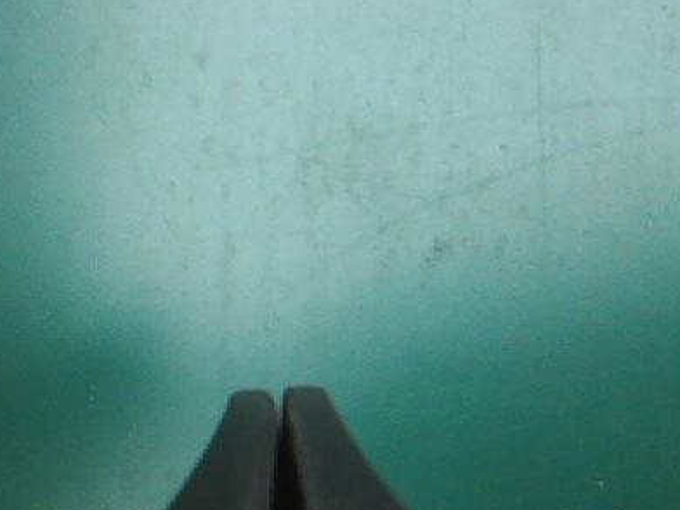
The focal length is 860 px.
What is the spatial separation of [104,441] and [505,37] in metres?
0.15

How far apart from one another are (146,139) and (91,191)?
0.060 ft

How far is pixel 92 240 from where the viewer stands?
19.8 centimetres

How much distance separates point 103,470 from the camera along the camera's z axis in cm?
19.8

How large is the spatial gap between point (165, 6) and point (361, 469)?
0.14 m

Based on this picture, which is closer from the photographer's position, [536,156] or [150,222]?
[150,222]

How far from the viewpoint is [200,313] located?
206 mm

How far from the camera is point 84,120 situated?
7.77 inches

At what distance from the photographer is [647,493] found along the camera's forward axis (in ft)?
0.82

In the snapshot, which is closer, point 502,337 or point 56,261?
point 56,261

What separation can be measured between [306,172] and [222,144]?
0.02 m

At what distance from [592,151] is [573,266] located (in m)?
0.03

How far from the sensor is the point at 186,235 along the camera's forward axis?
20.5 centimetres

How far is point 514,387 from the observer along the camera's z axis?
0.772 ft

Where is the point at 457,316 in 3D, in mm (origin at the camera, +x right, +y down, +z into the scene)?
(31, 16, 230)

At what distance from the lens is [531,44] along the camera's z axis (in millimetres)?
239

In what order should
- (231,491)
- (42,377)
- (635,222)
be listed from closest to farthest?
(231,491) < (42,377) < (635,222)

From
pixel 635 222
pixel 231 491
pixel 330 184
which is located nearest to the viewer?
pixel 231 491

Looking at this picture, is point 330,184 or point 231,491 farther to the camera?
point 330,184

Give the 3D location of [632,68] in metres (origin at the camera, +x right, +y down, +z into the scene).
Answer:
(0.082, -0.053, 0.250)

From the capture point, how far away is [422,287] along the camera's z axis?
0.23 meters

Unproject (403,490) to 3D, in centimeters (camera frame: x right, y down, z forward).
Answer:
(1.6, 6.0, 22.4)

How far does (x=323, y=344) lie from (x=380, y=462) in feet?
0.11
